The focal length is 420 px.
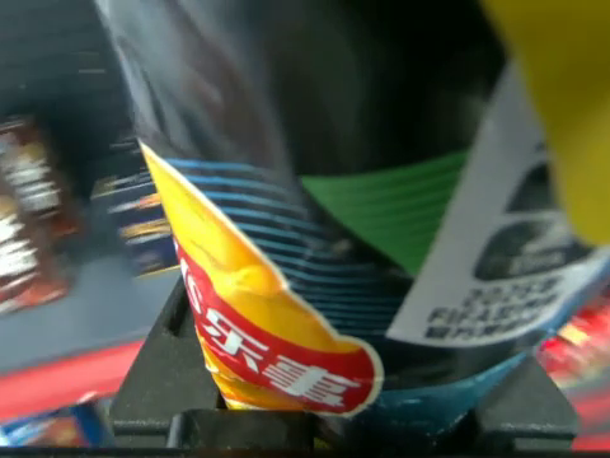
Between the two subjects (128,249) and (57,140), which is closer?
(128,249)

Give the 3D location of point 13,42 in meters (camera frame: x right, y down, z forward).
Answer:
(-0.326, -0.208, 0.452)

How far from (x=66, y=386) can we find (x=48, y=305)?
0.091 meters

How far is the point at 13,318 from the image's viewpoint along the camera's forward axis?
391 millimetres

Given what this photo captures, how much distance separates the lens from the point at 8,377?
341mm

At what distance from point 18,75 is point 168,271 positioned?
0.298 metres

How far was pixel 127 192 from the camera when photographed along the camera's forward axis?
1.205 feet

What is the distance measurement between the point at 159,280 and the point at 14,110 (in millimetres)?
291

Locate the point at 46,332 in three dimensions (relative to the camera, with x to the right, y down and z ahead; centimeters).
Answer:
(-24.0, 9.6, 37.4)

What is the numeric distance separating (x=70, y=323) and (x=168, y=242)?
0.385ft

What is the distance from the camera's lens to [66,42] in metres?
0.467

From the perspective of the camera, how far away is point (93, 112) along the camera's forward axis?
51.6 centimetres

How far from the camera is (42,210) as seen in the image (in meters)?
0.456

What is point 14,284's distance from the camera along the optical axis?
381 mm

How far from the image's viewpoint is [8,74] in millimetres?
467

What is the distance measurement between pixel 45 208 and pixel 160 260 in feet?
0.538

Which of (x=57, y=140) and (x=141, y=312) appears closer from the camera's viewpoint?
(x=141, y=312)

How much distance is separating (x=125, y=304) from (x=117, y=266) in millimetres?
61

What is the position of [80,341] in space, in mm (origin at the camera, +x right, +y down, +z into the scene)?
(-201, 101, 363)

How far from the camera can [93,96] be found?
50.6 centimetres
